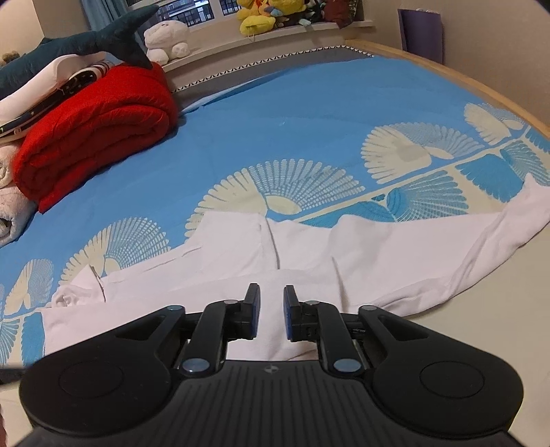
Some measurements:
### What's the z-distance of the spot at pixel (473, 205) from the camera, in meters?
0.294m

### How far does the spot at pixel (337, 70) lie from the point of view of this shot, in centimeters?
74.2cm

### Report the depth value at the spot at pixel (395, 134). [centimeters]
44.2cm

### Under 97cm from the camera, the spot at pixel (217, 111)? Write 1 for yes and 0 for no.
1

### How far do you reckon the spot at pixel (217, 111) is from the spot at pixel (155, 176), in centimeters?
30.5cm

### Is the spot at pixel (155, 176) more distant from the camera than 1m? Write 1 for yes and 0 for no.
0

